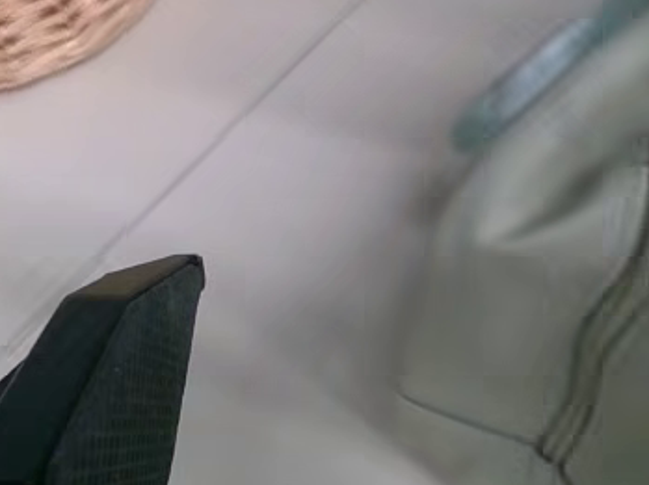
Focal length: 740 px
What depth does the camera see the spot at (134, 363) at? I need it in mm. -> 78 mm
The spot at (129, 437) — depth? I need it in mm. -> 76 mm
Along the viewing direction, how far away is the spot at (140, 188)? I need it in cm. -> 33.0 cm
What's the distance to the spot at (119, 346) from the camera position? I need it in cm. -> 7.4 cm
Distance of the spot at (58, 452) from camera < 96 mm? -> yes
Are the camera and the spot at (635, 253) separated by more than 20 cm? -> no
